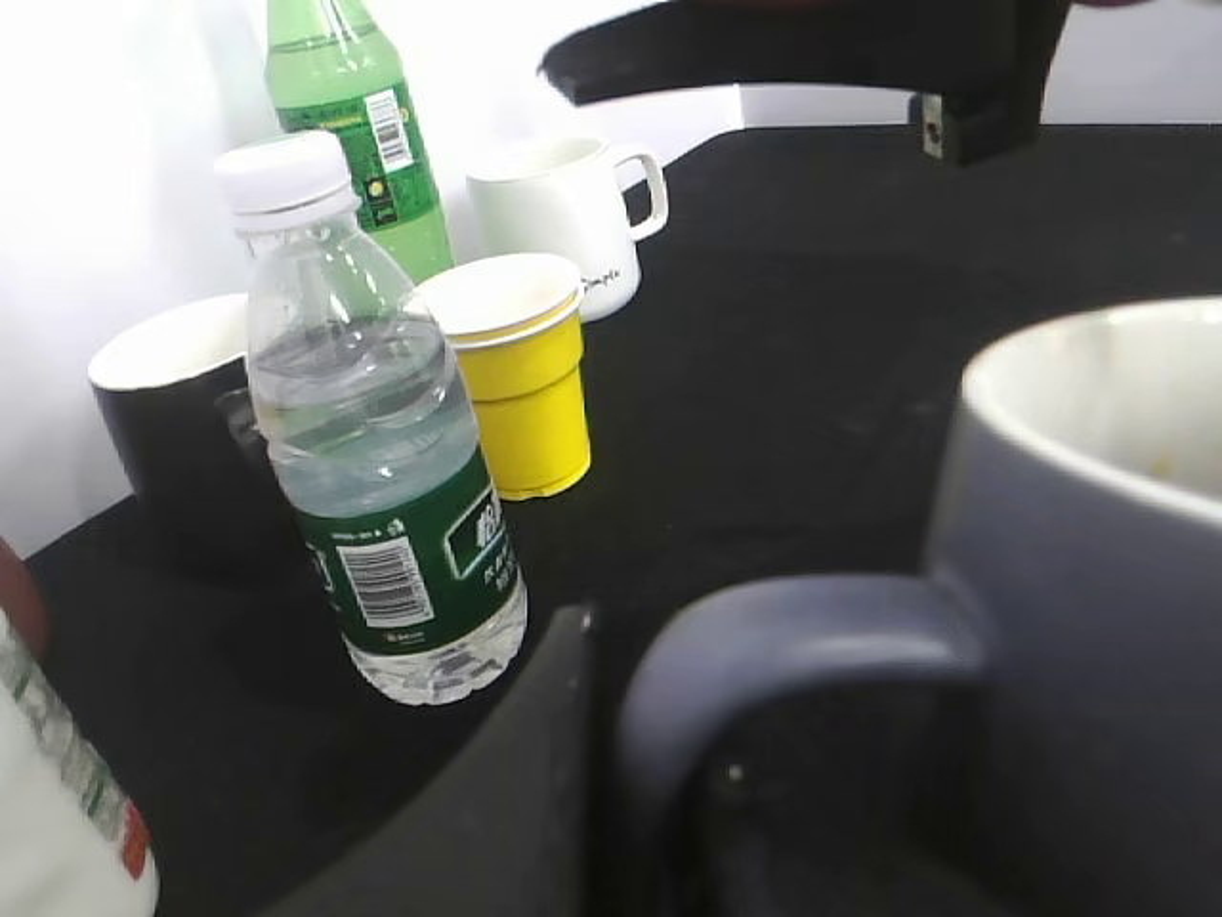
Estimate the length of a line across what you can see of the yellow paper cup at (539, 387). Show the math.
True size ≈ 10.4 cm
Endpoints: (490, 258), (576, 481)
Apparent size = √((576 − 490)² + (481 − 258)²) = 239 px
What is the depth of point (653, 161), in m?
0.57
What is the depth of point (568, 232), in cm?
52.4
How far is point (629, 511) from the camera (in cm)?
36.8
